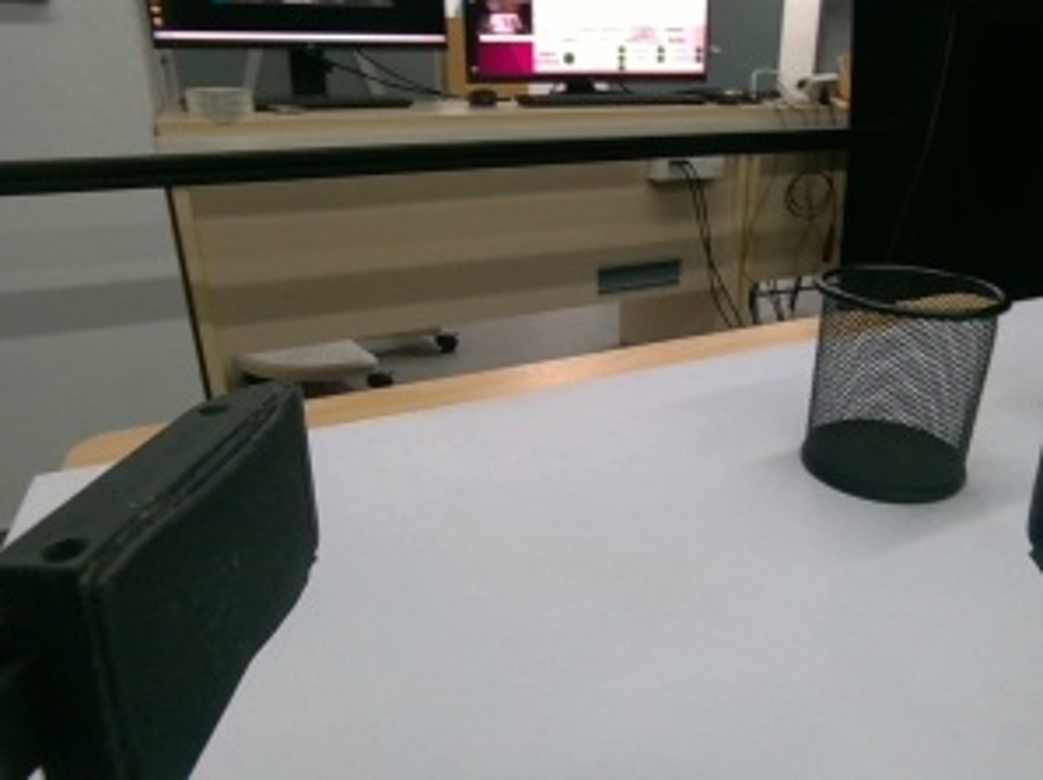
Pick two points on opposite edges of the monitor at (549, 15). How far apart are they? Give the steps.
Actual size ≈ 60.9 cm
Endpoints: (463, 15), (708, 15)
Size in pixels = 708 - 463 = 245 px
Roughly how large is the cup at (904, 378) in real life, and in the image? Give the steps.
Actual size ≈ 12.5 cm
Endpoints: (894, 502), (914, 268)
Size in pixels = √((914 - 894)² + (502 - 268)²) = 235 px
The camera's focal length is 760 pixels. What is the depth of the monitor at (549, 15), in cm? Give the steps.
Distance = focal length × actual size / size in pixels = 760 × 60.9 / 245 = 188.9 cm
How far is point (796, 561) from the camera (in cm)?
32.6
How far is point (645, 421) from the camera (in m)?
0.454
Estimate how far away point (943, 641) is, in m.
0.279
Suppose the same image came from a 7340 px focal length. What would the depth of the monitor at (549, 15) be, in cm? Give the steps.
Distance = focal length × actual size / size in pixels = 7340 × 60.9 / 245 = 1824.5 cm
